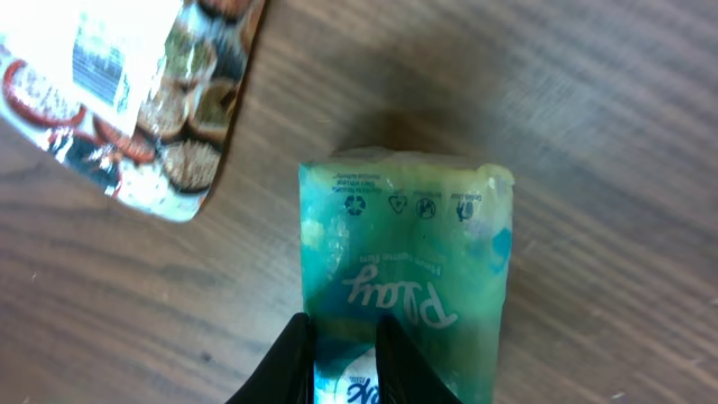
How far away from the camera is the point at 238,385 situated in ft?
0.46

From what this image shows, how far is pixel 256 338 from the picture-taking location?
13.2 cm

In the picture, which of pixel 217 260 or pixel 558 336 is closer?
pixel 558 336

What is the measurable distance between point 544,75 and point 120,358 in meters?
0.19

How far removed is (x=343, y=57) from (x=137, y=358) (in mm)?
144

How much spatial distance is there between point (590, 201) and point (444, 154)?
41mm

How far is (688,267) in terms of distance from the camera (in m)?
0.10

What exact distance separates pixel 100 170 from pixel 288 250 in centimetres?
6.2

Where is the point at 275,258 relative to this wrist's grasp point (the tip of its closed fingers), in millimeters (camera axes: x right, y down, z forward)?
(-27, -15, 28)

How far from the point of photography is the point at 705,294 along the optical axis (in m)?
0.10

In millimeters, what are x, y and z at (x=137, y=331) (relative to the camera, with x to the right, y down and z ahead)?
(-88, 53, 146)

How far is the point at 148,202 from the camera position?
0.12 metres

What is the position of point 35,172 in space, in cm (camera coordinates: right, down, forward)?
(-12.6, -1.1, 14.1)

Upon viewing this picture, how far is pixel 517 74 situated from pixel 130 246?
0.14 m

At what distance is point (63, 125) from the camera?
0.10m

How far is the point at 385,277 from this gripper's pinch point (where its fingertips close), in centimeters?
2.2

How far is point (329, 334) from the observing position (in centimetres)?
8.6

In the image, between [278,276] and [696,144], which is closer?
[696,144]

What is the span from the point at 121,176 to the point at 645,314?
157 mm

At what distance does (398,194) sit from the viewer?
7.9 cm

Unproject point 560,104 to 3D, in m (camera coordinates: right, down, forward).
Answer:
(0.053, -0.025, 0.094)

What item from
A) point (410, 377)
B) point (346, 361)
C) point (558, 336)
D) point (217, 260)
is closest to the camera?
point (410, 377)

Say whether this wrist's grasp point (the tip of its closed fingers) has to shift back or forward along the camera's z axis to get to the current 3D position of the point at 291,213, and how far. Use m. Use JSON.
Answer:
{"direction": "forward", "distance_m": 0.024}

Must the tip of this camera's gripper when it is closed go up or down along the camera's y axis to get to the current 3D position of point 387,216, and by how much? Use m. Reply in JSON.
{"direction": "up", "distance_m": 0.031}

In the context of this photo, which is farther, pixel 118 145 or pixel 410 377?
pixel 118 145

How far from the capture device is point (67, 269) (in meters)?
0.15

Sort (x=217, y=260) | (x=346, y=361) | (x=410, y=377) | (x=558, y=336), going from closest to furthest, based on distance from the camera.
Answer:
1. (x=410, y=377)
2. (x=346, y=361)
3. (x=558, y=336)
4. (x=217, y=260)
